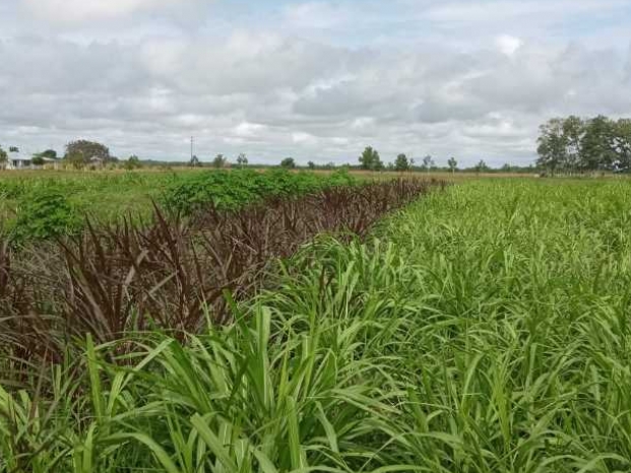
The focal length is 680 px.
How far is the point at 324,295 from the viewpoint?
4.07 metres

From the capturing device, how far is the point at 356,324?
9.55 ft

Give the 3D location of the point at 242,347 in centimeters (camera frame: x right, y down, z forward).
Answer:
(-27, 41, 253)

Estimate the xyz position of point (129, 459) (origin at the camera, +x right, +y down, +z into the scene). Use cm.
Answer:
(-63, 76, 234)

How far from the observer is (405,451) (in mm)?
2270

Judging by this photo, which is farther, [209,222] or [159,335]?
[209,222]

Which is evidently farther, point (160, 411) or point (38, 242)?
point (38, 242)

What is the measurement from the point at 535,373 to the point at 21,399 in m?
2.21

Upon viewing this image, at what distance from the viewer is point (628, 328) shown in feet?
10.7

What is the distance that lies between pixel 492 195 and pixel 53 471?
1282 cm

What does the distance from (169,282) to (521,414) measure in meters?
2.32

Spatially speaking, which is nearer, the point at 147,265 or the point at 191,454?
the point at 191,454

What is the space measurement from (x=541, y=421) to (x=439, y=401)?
0.54m

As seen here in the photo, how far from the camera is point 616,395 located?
96.8 inches

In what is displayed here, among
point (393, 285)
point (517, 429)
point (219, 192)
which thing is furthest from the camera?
point (219, 192)

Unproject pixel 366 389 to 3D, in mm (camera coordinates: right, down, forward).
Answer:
(186, 558, 2461)

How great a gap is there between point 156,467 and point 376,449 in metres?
0.73

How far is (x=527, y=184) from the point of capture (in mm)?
22553

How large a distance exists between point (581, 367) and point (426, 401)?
108 cm

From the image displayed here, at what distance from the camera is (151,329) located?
3.17 metres

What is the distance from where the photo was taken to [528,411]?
2330mm

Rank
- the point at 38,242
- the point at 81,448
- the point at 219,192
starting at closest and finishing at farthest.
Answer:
the point at 81,448, the point at 38,242, the point at 219,192

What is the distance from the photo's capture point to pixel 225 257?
4909 mm
